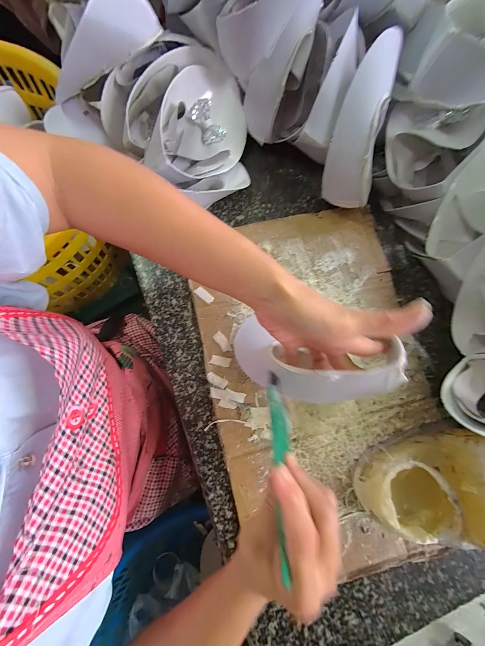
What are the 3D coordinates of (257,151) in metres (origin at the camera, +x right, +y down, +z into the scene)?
(0.025, -0.281, 0.400)

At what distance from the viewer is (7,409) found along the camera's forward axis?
0.509ft

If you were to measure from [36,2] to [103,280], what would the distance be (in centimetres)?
91.1

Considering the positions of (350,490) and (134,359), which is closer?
(350,490)

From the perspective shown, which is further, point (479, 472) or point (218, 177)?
point (218, 177)

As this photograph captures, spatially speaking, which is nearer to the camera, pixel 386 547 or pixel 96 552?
pixel 96 552

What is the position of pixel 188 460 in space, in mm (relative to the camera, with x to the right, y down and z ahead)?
(-84, 214, 380)

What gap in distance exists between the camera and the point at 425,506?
0.250 m

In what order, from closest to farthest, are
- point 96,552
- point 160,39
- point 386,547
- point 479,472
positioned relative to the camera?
1. point 96,552
2. point 479,472
3. point 386,547
4. point 160,39

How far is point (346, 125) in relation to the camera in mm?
292

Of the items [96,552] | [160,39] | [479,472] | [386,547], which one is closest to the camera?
[96,552]

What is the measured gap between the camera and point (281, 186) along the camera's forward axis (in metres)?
0.389

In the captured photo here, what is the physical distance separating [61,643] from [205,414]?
0.616 ft

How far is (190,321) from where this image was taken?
1.097 ft

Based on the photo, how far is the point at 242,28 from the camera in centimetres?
28.2

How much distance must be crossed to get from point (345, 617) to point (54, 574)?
0.952 ft

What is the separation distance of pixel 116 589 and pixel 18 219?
2.076ft

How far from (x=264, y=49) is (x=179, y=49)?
11.2 centimetres

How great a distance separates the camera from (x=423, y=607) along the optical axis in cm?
25.9

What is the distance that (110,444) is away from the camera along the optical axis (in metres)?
0.223

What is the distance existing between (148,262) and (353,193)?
30.2 cm

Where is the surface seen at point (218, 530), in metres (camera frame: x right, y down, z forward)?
(-0.026, 0.233, 0.274)

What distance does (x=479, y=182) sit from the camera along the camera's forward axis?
11.49 inches
